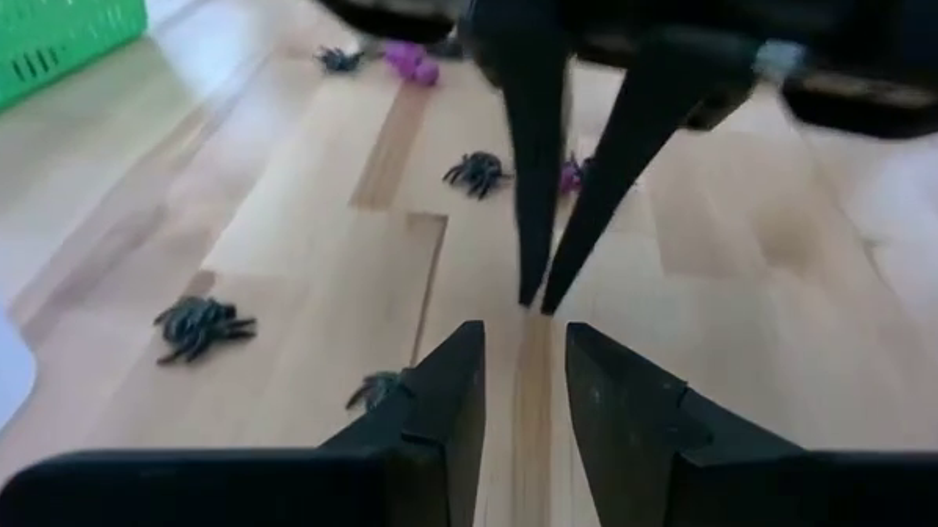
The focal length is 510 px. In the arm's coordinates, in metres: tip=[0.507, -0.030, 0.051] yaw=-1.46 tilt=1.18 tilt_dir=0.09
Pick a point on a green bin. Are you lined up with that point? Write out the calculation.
Green bin: pixel (57, 14)
Where the gripper would land, going straight down: (507, 455)
Offset right in the picture: about -0.230 m
Offset up in the picture: about 0.208 m
Picture right, in the arm's axes = (cos(yaw), sin(yaw)) = (cos(-1.46), sin(-1.46)) = (0.111, -0.994)
Picture up, in the arm's axes = (-sin(yaw), cos(yaw)) = (0.994, 0.111)
Move = offset right * picture right + offset up * picture up = -0.230 * (0.111, -0.994) + 0.208 * (0.994, 0.111) = (0.181, 0.252) m
Target = tip + move = (0.507, -0.030) + (0.181, 0.252) = (0.688, 0.222) m
Length of the move = sqrt(0.181^2 + 0.252^2) = 0.310 m
Lined up (within 0.02 m)? 0.310 >= 0.02, so no
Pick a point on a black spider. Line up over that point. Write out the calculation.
Black spider: pixel (199, 320)
Where the gripper would land, going straight down: (507, 455)
Offset right in the picture: about -0.099 m
Offset up in the picture: about 0.038 m
Picture right, in the arm's axes = (cos(yaw), sin(yaw)) = (cos(-1.46), sin(-1.46)) = (0.111, -0.994)
Picture up, in the arm's axes = (-sin(yaw), cos(yaw)) = (0.994, 0.111)
Move = offset right * picture right + offset up * picture up = -0.099 * (0.111, -0.994) + 0.038 * (0.994, 0.111) = (0.027, 0.103) m
Target = tip + move = (0.507, -0.030) + (0.027, 0.103) = (0.534, 0.073) m
Length of the move = sqrt(0.027^2 + 0.103^2) = 0.106 m
Lined up already (within 0.02 m)? 0.106 >= 0.02, so no
